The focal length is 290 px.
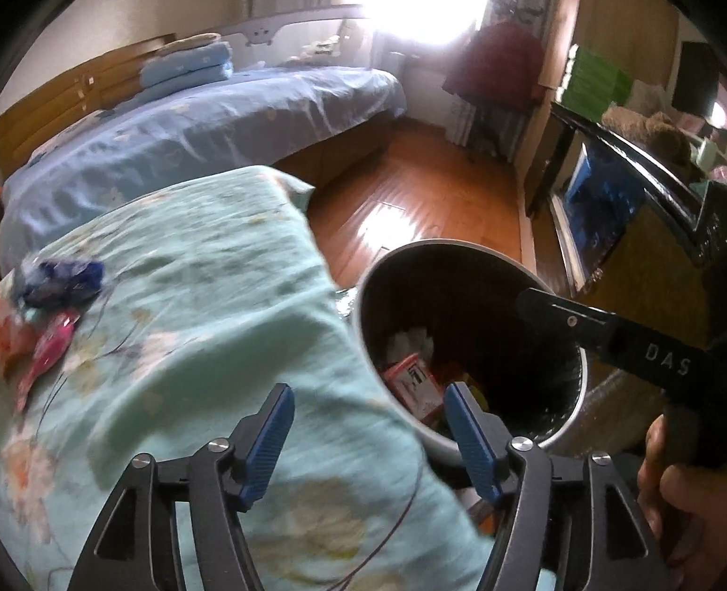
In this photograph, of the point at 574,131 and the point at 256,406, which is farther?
the point at 574,131

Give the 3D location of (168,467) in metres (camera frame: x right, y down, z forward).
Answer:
(-0.061, 0.051, 0.062)

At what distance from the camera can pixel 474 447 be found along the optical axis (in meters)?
0.08

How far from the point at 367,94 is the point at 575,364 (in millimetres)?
1243

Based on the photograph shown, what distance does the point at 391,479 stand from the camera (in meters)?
0.11

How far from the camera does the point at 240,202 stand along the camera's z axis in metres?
0.25

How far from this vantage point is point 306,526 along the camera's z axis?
9.3cm

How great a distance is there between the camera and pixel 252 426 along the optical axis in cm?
8.2

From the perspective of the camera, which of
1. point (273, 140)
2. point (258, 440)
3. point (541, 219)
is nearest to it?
point (258, 440)

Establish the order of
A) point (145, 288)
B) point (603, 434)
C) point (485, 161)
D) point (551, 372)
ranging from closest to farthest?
point (145, 288) → point (551, 372) → point (603, 434) → point (485, 161)

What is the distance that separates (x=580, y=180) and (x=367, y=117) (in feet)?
2.94

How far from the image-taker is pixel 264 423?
8.4 centimetres

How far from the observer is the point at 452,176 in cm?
148.5

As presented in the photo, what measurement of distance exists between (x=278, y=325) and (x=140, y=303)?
11.5 cm

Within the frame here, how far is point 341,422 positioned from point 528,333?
0.721ft

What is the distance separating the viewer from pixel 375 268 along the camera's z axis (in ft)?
0.74

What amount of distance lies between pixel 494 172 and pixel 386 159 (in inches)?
29.38

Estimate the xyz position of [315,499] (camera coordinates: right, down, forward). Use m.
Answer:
(-0.021, 0.087, 0.101)

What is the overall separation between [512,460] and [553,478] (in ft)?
0.05

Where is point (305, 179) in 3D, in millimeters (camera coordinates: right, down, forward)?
(-201, -404, 942)

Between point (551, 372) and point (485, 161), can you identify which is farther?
point (485, 161)

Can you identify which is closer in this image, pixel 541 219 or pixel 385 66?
pixel 541 219

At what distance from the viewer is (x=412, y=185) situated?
1.33m
